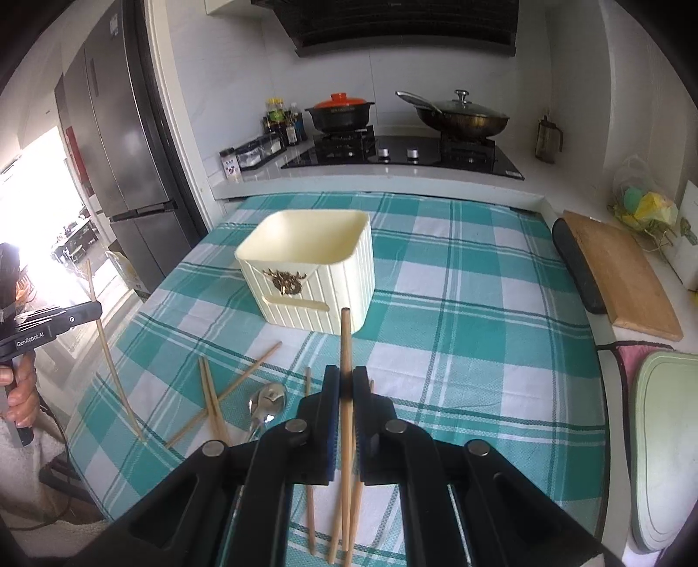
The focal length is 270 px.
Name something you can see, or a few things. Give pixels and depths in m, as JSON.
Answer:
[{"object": "cream box", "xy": [314, 271], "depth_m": 0.292}, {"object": "shiny spoon", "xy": [267, 401], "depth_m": 0.299}]

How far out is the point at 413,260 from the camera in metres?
0.464

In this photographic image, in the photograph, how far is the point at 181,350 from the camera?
0.387 meters

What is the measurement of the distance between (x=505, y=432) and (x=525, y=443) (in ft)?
0.104

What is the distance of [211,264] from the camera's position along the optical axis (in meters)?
0.555

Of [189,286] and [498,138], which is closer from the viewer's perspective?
[189,286]

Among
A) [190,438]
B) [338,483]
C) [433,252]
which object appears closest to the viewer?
[338,483]

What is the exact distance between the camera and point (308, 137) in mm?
1111

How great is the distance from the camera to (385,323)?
0.376 meters

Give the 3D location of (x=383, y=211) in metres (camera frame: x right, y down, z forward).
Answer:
(0.092, -0.212, 0.600)

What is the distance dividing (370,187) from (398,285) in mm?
361

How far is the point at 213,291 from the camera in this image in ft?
1.572

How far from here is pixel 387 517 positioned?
7.92 inches

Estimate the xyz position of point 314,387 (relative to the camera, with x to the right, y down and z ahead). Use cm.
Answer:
(-3.7, 10.6, 32.2)

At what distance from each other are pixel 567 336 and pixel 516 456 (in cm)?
21.0

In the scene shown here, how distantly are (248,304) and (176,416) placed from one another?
0.735 feet

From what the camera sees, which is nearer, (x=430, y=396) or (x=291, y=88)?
(x=430, y=396)

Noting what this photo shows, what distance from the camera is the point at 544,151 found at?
714 mm
